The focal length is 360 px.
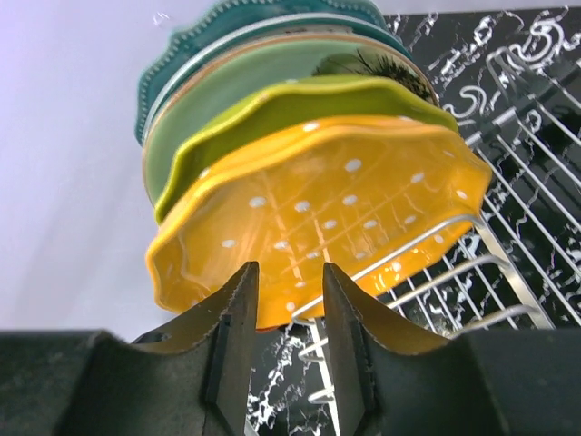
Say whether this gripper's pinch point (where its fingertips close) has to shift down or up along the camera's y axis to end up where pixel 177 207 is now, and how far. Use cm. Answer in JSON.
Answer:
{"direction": "up", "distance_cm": 2.6}

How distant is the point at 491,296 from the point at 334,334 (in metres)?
0.34

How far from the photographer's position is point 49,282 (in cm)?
60.5

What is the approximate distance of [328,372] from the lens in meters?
0.27

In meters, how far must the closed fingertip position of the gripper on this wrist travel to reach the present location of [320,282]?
0.11

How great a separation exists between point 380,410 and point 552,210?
40.6 centimetres

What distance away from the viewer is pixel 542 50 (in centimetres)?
42.9

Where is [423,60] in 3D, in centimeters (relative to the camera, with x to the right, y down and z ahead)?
(19.8, -24.7, 53.9)

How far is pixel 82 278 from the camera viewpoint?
637 mm

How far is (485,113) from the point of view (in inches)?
17.77

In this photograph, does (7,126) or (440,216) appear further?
(7,126)

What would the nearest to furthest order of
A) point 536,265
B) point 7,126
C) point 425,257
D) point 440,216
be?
point 440,216
point 425,257
point 536,265
point 7,126

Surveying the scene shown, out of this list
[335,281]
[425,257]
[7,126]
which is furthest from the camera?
[7,126]

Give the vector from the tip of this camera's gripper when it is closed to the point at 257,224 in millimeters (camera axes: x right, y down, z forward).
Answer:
(-18, -18, 40)

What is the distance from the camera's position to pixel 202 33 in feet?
0.65

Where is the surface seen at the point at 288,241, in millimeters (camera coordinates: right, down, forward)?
(-4, 11, 211)

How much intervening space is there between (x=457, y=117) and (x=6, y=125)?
621 mm

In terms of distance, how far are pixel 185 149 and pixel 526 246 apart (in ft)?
1.23

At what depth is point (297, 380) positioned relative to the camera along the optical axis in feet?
1.71

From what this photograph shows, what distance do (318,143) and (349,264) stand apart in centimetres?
12.6

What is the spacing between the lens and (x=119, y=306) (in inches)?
27.76

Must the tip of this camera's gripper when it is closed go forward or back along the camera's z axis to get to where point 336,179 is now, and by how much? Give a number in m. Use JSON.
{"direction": "forward", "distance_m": 0.024}

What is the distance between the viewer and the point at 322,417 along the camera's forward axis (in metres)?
0.48

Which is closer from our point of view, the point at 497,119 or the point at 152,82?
the point at 152,82

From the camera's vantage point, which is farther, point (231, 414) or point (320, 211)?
point (320, 211)

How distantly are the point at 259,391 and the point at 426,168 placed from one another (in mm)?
497

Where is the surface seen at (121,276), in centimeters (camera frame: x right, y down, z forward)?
(-33.4, 10.5, 68.2)
